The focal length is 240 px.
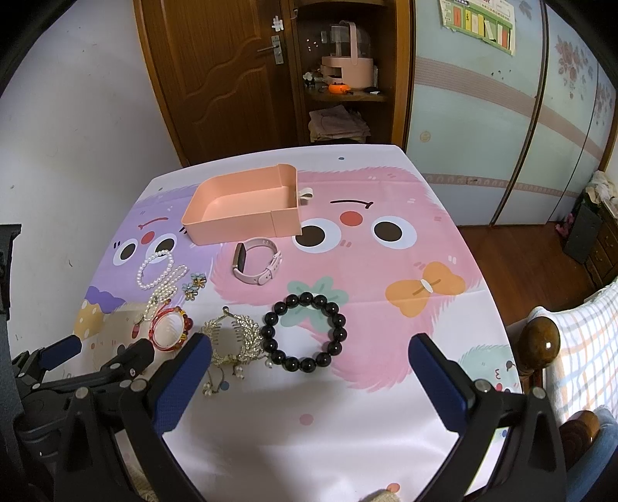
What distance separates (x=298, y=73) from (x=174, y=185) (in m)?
1.072

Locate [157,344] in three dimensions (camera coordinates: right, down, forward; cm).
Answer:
(-18.6, 9.5, 23.5)

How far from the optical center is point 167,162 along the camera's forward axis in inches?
47.77

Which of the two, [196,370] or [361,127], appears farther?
[361,127]

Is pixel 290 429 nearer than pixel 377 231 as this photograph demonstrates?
Yes

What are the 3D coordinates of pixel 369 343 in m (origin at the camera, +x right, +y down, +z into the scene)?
(0.061, 0.078, 0.227)

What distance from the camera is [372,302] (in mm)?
256

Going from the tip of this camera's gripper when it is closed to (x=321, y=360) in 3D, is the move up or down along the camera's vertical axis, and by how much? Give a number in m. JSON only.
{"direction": "down", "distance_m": 0.052}

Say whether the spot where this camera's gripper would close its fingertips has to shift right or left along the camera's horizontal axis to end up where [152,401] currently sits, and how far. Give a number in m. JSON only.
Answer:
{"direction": "left", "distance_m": 0.055}

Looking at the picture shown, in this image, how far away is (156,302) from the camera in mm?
271

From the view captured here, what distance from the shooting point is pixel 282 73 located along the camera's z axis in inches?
39.79

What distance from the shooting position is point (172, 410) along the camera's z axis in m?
0.065

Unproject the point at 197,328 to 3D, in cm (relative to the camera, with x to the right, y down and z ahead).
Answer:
(-13.2, 7.3, 25.0)

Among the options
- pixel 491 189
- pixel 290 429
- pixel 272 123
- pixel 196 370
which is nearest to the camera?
pixel 196 370

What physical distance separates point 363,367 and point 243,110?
150.1 cm

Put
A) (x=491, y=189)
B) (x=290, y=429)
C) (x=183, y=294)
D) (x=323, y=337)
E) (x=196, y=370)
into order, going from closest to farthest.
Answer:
(x=196, y=370), (x=290, y=429), (x=323, y=337), (x=183, y=294), (x=491, y=189)

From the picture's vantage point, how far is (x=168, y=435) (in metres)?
0.169

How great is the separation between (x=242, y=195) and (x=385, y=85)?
0.747m

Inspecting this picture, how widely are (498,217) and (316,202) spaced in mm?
1422

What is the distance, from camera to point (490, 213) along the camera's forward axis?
1108 millimetres

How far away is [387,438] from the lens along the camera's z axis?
16.5 cm

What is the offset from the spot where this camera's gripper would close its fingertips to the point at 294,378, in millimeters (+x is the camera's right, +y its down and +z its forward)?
(-16, 72, 81)

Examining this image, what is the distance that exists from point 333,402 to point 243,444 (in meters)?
0.097

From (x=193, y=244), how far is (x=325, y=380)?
276 mm

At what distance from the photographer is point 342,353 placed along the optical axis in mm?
223

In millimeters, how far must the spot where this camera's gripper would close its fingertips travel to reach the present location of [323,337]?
113

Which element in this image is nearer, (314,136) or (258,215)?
(258,215)
